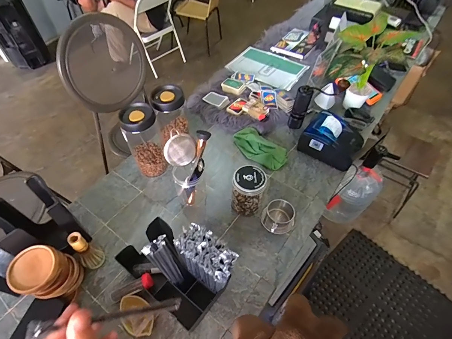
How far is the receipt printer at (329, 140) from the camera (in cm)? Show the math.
Edges: (306, 127), (357, 153)
Physical span ≈ 18.6 cm
Apparent span = sqrt((357 - 306)^2 + (153 - 127)^2) = 57 px
Focal length ≈ 260 px
Depth = focal length * physical span / apparent span = 260 * 18.6 / 57 = 84.8 cm
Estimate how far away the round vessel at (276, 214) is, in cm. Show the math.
Edges: (278, 199), (278, 234)
Physical span ≈ 9.9 cm
Apparent span = 234 - 199 = 35 px
Depth = focal length * physical span / apparent span = 260 * 9.9 / 35 = 73.5 cm
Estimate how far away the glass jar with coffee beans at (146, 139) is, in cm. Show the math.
Edges: (132, 103), (152, 177)
Physical span ≈ 23.7 cm
Apparent span = sqrt((152 - 132)^2 + (177 - 103)^2) = 77 px
Depth = focal length * physical span / apparent span = 260 * 23.7 / 77 = 80.0 cm
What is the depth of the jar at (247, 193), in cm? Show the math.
Edges: (248, 165), (248, 216)
Physical span ≈ 14.4 cm
Apparent span = 216 - 165 = 51 px
Depth = focal length * physical span / apparent span = 260 * 14.4 / 51 = 73.4 cm
